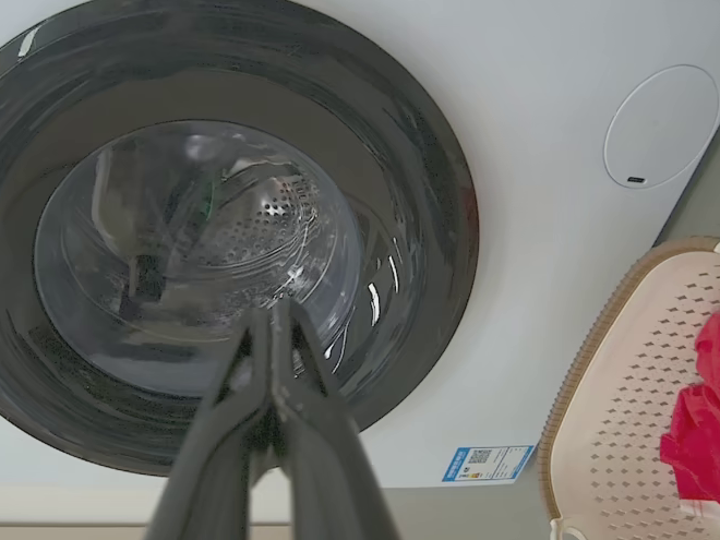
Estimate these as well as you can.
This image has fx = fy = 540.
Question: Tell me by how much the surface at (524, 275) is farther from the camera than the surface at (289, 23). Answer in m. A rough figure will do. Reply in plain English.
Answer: Around 0.19 meters deeper.

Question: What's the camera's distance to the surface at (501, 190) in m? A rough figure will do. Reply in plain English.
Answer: 0.47 meters or so.

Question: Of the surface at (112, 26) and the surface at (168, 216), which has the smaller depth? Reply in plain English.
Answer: The surface at (112, 26) sits closer.

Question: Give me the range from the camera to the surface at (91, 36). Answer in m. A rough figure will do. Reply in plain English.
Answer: I'd estimate 0.32 meters.

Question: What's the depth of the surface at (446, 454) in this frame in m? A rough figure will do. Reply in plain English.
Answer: Depth: 0.68 meters.

